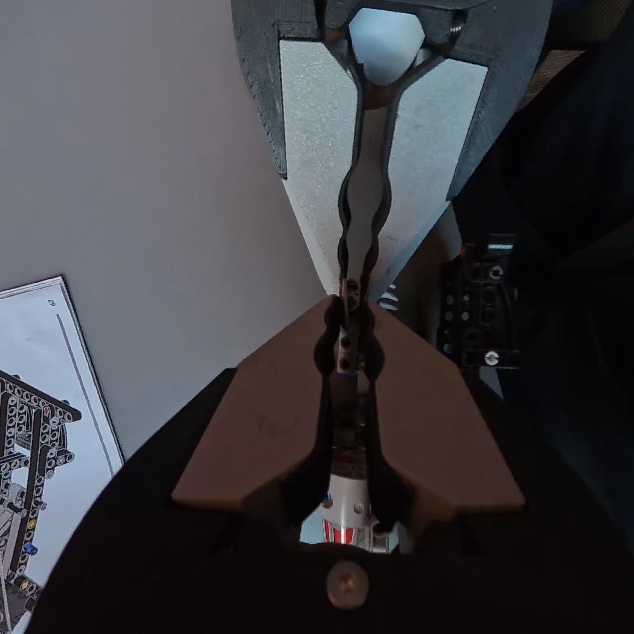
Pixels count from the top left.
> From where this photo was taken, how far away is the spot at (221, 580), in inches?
2.0 inches
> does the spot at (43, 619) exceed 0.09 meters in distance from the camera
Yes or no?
no
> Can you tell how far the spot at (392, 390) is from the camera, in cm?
8.6 centimeters
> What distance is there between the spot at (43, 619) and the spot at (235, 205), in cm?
17.7 centimeters
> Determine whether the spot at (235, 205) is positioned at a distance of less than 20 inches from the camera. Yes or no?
yes
